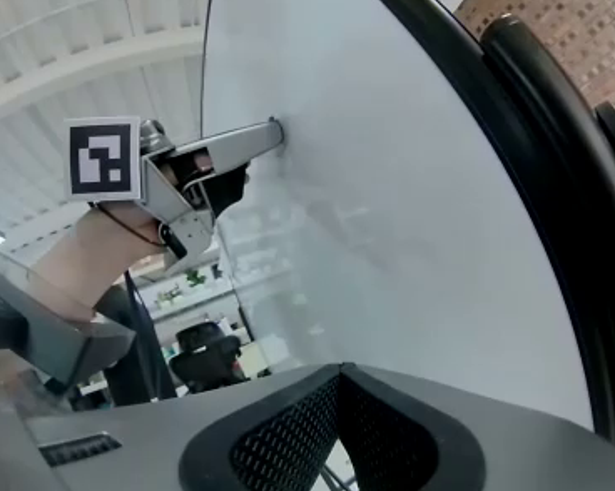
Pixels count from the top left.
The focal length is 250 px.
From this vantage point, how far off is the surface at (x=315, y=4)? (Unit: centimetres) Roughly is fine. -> 19 centimetres
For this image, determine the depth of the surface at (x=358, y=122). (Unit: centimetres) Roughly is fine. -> 19 centimetres
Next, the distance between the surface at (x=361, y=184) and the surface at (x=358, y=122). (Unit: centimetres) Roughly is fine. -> 5 centimetres
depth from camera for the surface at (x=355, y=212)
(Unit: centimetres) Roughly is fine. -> 23 centimetres
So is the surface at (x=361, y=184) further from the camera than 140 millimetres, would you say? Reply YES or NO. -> YES
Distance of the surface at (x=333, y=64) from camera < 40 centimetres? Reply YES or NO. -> YES
